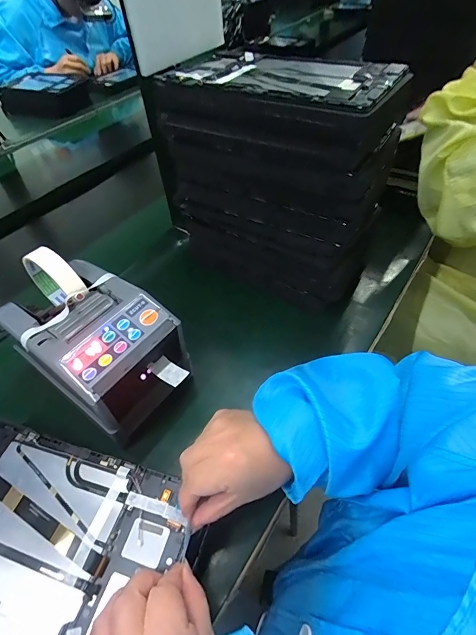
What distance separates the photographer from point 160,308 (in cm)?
33.7

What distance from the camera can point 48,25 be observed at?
1.243 m

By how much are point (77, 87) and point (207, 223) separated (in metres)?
1.025

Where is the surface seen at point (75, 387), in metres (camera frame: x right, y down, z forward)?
(-0.137, 0.059, 0.293)

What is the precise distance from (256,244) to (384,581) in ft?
1.207

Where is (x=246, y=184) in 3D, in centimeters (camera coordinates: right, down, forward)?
(1.0, -15.7, 41.1)

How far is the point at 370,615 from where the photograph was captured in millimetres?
223

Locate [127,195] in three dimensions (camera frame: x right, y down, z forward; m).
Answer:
(-0.357, -0.394, 1.128)

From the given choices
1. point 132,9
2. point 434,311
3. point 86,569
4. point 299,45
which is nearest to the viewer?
point 86,569

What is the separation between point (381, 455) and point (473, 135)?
14.73 inches

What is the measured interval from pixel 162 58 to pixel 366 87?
23.6 centimetres

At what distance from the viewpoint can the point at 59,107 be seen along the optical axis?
1080 mm

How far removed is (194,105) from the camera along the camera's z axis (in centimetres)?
37.6

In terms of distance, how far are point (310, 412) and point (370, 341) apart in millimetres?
217

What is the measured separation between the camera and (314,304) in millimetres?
483

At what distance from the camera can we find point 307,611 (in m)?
0.284

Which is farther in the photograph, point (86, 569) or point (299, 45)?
point (299, 45)

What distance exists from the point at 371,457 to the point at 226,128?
13.82 inches

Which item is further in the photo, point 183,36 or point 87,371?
point 183,36

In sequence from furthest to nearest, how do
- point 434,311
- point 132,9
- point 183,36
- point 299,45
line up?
point 299,45 > point 434,311 > point 183,36 > point 132,9

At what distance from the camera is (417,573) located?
0.214m

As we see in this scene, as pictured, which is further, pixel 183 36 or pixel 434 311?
pixel 434 311

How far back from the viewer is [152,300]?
0.340m
